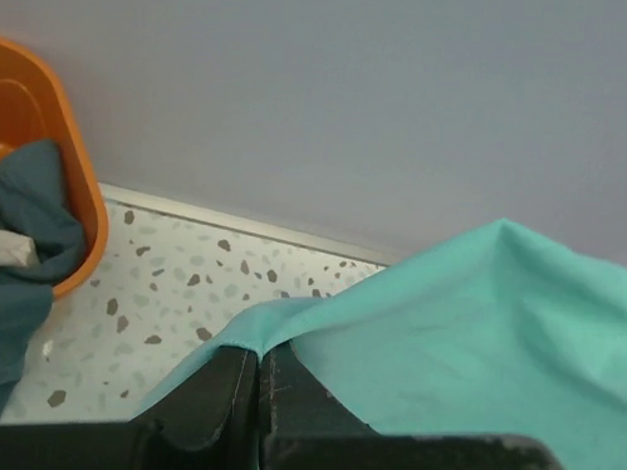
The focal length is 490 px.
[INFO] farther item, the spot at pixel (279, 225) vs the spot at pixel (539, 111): the spot at pixel (279, 225)
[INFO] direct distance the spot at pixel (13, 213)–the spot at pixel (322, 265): 410 millimetres
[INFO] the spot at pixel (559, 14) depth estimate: 430 millimetres
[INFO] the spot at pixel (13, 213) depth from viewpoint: 452 millimetres
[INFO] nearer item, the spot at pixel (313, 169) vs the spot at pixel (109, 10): the spot at pixel (109, 10)
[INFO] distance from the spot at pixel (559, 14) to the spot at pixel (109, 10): 386 millimetres
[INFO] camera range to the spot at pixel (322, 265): 725 millimetres
